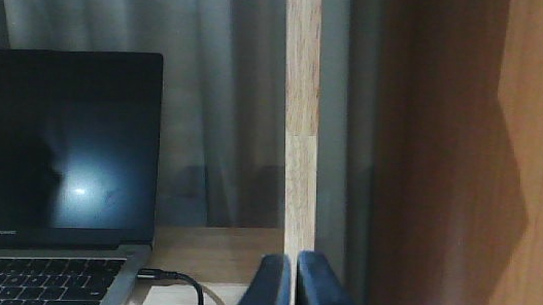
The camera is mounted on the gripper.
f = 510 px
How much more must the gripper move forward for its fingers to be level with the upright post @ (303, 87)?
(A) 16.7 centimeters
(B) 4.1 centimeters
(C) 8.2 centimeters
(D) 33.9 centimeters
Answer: A
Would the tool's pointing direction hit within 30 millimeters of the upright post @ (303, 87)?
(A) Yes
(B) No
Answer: A
